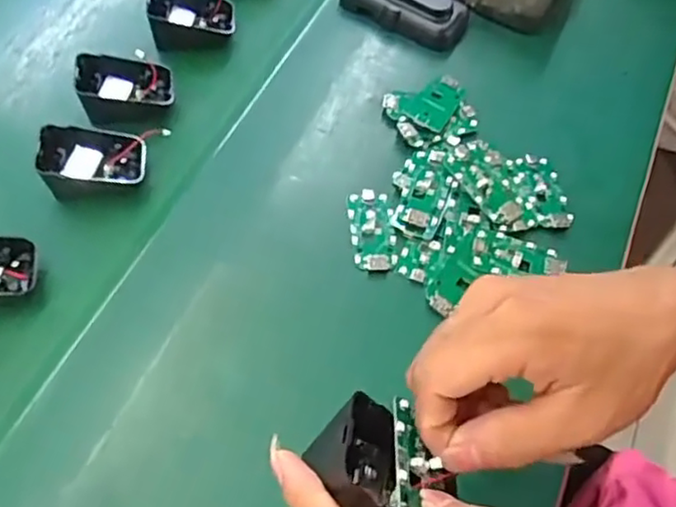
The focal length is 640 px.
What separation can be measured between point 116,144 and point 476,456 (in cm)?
33.1

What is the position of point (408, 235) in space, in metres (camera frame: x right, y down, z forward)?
(0.049, -0.012, 0.444)

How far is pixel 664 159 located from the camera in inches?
33.36

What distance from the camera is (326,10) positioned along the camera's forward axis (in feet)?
1.828

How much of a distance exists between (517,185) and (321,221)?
144mm

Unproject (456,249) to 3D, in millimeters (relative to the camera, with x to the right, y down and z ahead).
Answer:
(81, -3, 441)

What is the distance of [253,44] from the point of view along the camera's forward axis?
0.553 m

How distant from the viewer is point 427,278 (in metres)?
0.430

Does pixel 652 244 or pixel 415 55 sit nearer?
pixel 415 55

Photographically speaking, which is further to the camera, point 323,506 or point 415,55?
point 415,55

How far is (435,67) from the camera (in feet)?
1.734

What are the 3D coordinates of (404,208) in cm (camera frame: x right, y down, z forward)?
(4.6, -3.1, 44.6)

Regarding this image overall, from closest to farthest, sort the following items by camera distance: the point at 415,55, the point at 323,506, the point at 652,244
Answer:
the point at 323,506 < the point at 415,55 < the point at 652,244

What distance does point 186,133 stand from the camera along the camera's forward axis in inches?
19.69

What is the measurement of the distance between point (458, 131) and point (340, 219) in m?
0.122

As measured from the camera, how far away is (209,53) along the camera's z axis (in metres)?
0.534

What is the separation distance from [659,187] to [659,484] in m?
0.484

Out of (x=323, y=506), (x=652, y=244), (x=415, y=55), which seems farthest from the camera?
(x=652, y=244)

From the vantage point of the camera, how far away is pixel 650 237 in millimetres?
900

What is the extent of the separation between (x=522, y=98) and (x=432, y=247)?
165 mm

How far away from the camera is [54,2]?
0.563 metres

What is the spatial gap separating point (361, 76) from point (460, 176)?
0.127m
